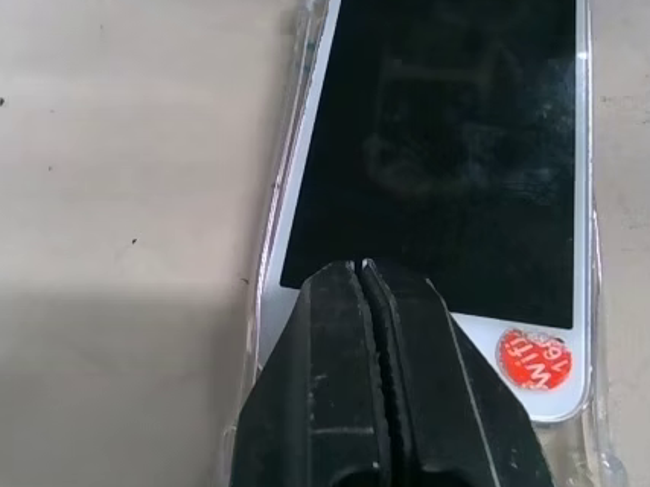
1. Say which is nearer to the lens: the point at (x=399, y=300) or the point at (x=105, y=119).
the point at (x=399, y=300)
2. How far from the camera would you say the point at (x=422, y=232) is?
about 10.7 centimeters
3. how far apart the point at (x=346, y=428) and the point at (x=171, y=37)
about 11.2 centimeters
4. For this image, is the camera closer to the point at (x=423, y=31) or not, when compared with the point at (x=346, y=428)? (Y/N)
N
5. What's the z-distance of the point at (x=545, y=23) from the camera?
about 12.6 centimeters
6. the depth at the point at (x=171, y=37)?
about 14.1 centimeters
